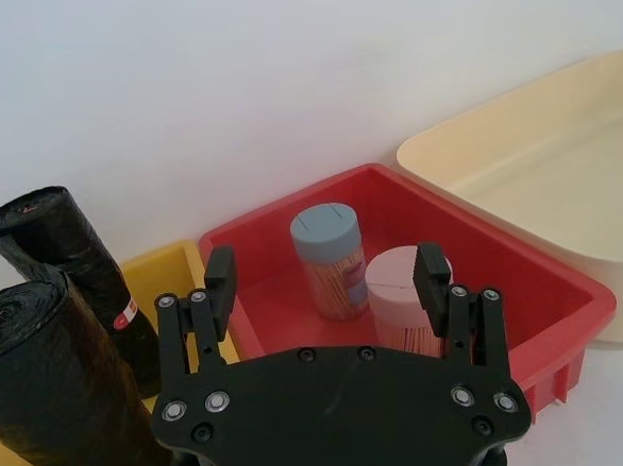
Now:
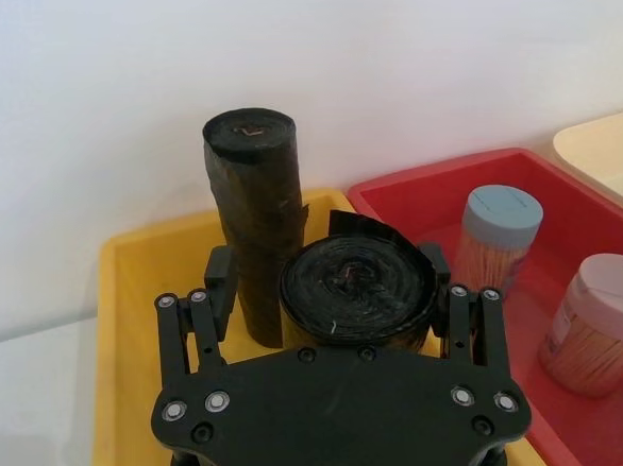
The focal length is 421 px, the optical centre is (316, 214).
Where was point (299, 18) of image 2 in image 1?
[107, 103]
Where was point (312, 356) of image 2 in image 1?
on the gripper
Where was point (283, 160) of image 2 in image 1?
[53, 227]
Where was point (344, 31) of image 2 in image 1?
[157, 103]
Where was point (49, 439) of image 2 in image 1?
out of view
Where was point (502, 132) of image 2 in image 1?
[362, 153]
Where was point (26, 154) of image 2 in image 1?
out of view
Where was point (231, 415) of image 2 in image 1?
on the gripper
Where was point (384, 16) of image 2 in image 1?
[191, 82]
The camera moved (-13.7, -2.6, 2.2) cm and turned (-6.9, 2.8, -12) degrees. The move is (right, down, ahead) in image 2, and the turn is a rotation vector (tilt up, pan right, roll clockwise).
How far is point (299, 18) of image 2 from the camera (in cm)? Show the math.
Match in image 1: (107, 103)
Lens distortion: small
Corrected for the turn = (107, 103) rotated by (6.9, -2.8, 12) degrees = (106, -4)
Shift in x = 106 − 299 = -193 px
Pixels from centre = 106 − 316 = -210 px
Depth = (focal length × move right − pixels from centre × move ahead) ÷ shift = (421 × (-13.7) − (-210) × 2.2) ÷ (-193) = (-5767.7 − (-462)) ÷ (-193) = -5305.7 ÷ (-193) = 27.5 cm
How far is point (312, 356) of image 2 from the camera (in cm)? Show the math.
Match in image 1: it moves with the camera, so can't triangulate
Estimated depth ≈ 11.5 cm
